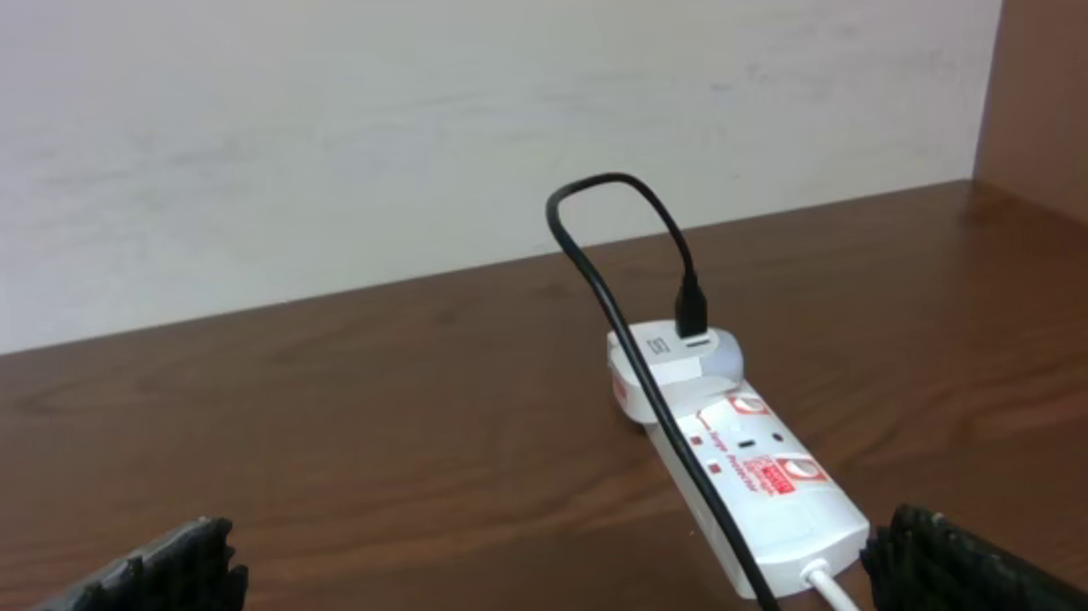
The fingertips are 168 mm off the tabletop.
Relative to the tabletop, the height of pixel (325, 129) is 147 mm.
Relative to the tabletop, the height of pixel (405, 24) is 217 mm.
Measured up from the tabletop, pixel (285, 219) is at 77 mm.
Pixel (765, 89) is 123 mm above the tabletop.
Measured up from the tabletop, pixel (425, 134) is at 130 mm.
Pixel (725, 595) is 0 mm above the tabletop.
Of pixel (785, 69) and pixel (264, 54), pixel (264, 54) is higher.
